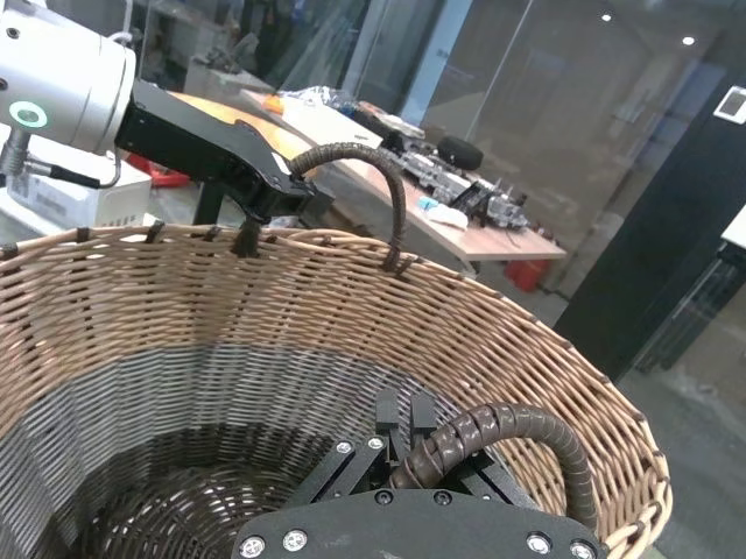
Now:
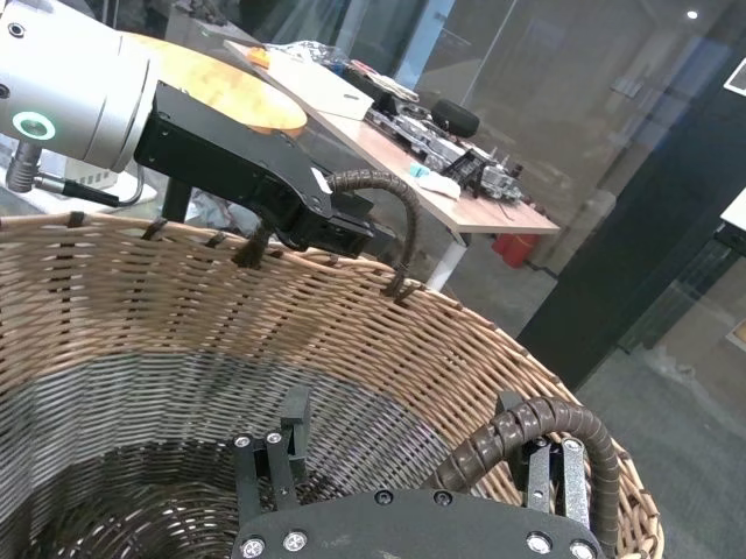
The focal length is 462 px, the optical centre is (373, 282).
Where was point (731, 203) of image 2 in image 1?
[730, 223]
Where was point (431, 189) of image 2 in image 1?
[440, 220]
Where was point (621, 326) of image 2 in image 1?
[633, 346]
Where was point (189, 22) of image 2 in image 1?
[207, 73]
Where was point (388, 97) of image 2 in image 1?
[396, 135]
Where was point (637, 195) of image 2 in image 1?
[639, 218]
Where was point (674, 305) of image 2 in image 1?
[689, 324]
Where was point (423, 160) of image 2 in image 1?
[431, 193]
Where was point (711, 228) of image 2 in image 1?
[713, 248]
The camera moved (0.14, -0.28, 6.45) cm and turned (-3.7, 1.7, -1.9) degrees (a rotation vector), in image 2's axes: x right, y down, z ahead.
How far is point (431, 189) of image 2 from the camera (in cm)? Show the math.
In image 1: (440, 220)
Lens distortion: small
Corrected for the turn = (440, 220) rotated by (3.7, -1.7, 1.9) degrees = (429, 192)
Shift in y = 192 - 189 = 3 px, too small to triangulate
Depth ≈ 131.8 cm
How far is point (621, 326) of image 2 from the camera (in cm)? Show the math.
In image 1: (633, 346)
Lens distortion: small
Corrected for the turn = (633, 346) rotated by (3.7, -1.7, 1.9) degrees = (612, 323)
Shift in x = 612 - 621 = -9 px, too small to triangulate
Depth ≈ 156.7 cm
